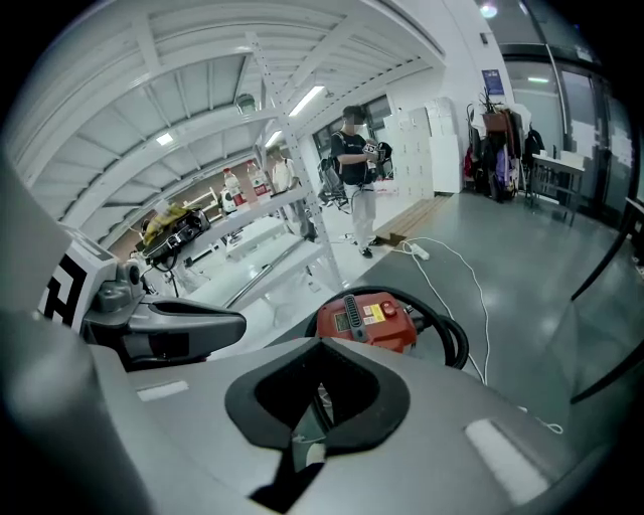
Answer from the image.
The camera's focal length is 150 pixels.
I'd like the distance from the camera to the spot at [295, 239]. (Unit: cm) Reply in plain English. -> 118.2cm or so.
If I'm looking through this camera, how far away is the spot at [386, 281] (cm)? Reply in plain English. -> I'd estimate 104.5cm.
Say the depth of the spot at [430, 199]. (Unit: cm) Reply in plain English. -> Maybe 253.2cm.
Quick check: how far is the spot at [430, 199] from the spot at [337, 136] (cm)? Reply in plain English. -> About 237.7cm, straight-line.
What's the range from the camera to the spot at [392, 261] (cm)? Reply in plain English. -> It's about 119.8cm away.
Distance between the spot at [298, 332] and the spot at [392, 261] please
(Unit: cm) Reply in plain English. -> roughly 91.5cm
